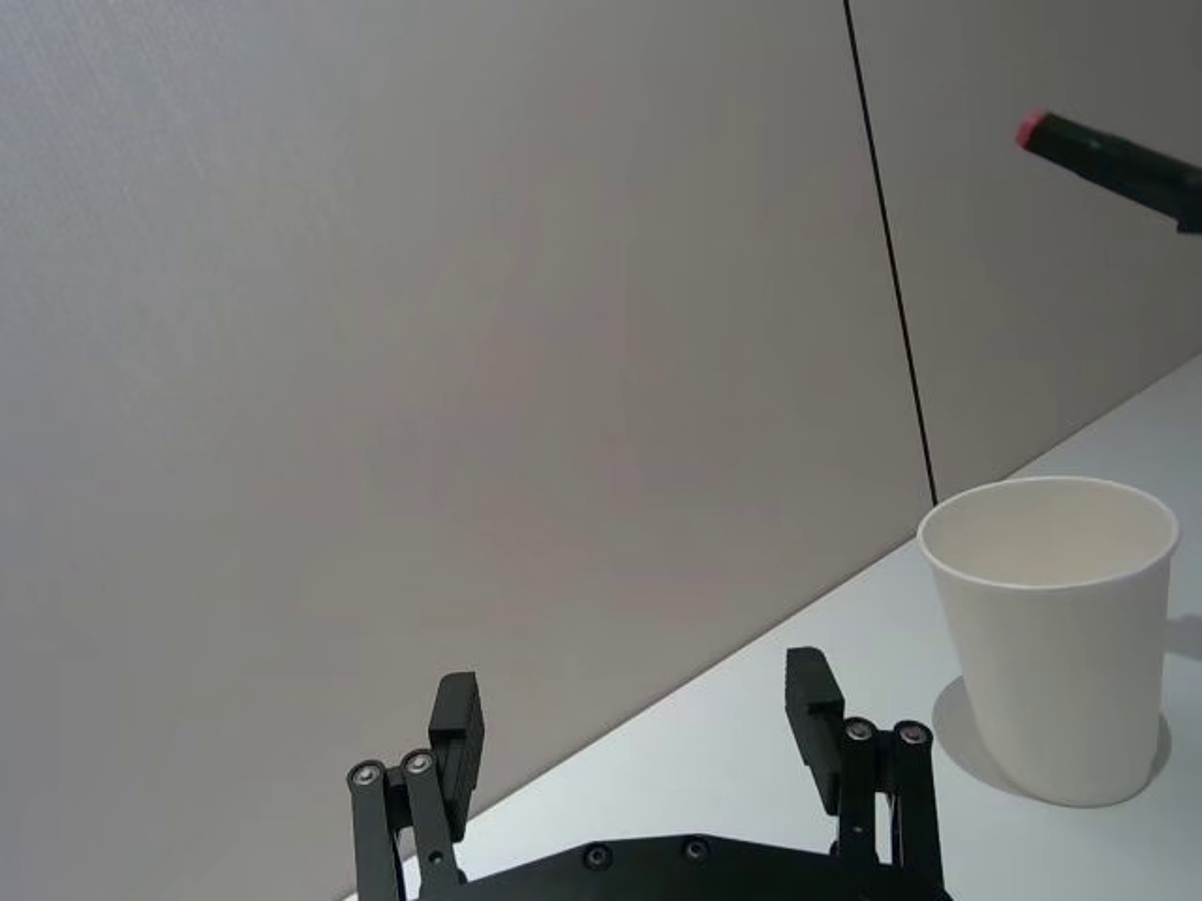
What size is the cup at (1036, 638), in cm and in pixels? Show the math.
Real size ≈ 13.0 cm
Endpoints: (1021, 787), (1054, 477)
Size in pixels = √((1054 − 1021)² + (787 − 477)²) = 312 px
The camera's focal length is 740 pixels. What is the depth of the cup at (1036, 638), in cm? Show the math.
Distance from the camera = focal length × real size / size in pixels = 740 × 13.0 / 312 = 30.8 cm
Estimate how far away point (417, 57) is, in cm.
32.6
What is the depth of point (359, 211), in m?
0.324
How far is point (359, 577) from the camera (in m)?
0.345
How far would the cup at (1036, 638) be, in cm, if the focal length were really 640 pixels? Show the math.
Distance from the camera = focal length × real size / size in pixels = 640 × 13.0 / 312 = 26.7 cm
